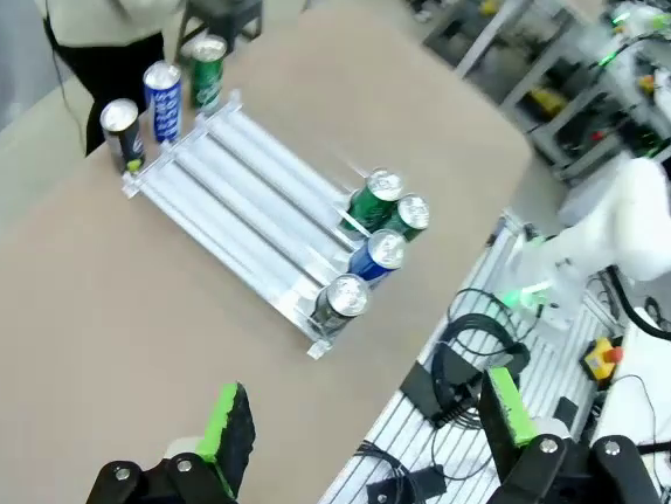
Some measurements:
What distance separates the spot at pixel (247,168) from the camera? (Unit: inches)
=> Around 25.5 in.
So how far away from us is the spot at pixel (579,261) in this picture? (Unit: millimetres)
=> Estimated at 741 mm.
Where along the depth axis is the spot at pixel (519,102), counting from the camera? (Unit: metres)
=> Looks like 2.366 m.
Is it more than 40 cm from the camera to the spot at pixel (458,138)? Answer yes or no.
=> Yes.
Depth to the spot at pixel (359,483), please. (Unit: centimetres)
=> The spot at pixel (359,483) sits about 66.0 cm away.
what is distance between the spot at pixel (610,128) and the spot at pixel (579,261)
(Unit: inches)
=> Approximately 77.1 in.
